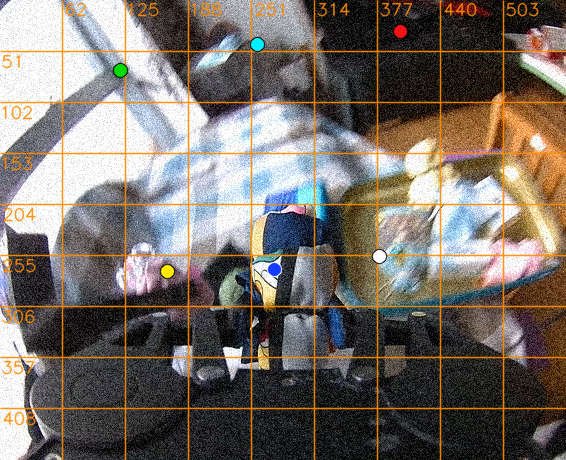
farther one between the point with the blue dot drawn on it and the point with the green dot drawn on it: point with the green dot drawn on it
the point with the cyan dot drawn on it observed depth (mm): 988
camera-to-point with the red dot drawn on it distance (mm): 899
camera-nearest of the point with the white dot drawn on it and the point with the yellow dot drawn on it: point with the yellow dot drawn on it
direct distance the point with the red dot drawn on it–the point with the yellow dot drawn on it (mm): 1362
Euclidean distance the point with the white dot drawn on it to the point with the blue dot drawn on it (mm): 244
